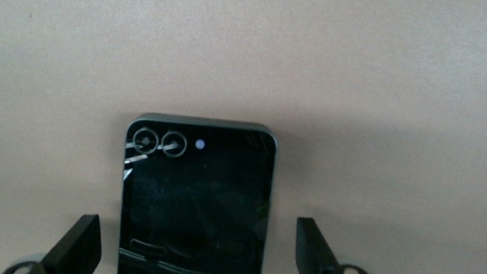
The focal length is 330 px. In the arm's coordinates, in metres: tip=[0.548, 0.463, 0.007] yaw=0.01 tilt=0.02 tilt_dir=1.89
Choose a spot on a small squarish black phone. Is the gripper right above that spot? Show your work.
Small squarish black phone: pixel (199, 173)
Where the gripper would land: (201, 225)
Offset right in the picture ≈ -0.001 m
Offset up in the picture ≈ 0.029 m
Picture right, in the arm's axes = (cos(yaw), sin(yaw)) = (cos(0.01), sin(0.01)) = (1.000, 0.010)
Picture up, in the arm's axes = (-sin(yaw), cos(yaw)) = (-0.010, 1.000)
Move = offset right × picture right + offset up × picture up = -0.001 × (1.000, 0.010) + 0.029 × (-0.010, 1.000) = (-0.001, 0.029) m
New position = tip + move = (0.548, 0.463) + (-0.001, 0.029) = (0.547, 0.492) m
Length of the move = √((-0.001)² + 0.029²) = 0.029 m
Lined up (within 0.02 m)? 0.029 ≥ 0.02, so no
